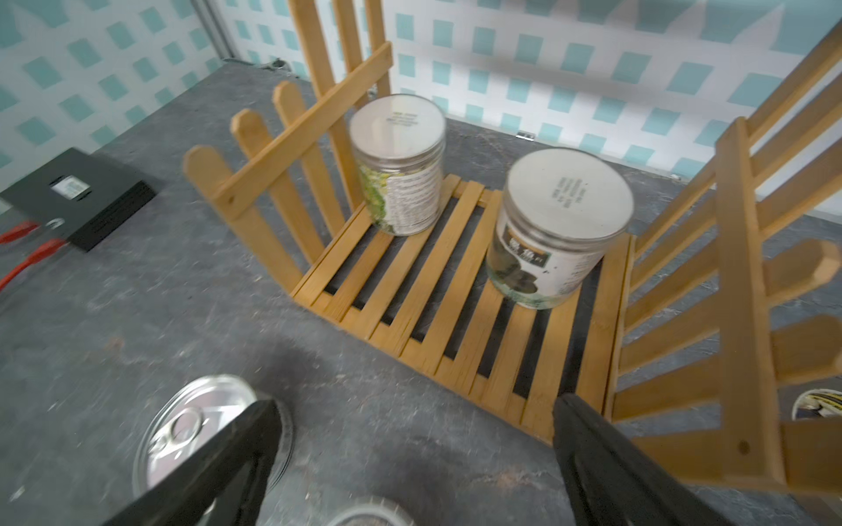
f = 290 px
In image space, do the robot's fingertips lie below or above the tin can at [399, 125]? below
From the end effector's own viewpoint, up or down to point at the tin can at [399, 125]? up
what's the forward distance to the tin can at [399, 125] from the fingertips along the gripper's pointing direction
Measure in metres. around 0.215 metres
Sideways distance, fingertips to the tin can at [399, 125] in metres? 0.016 metres to the left
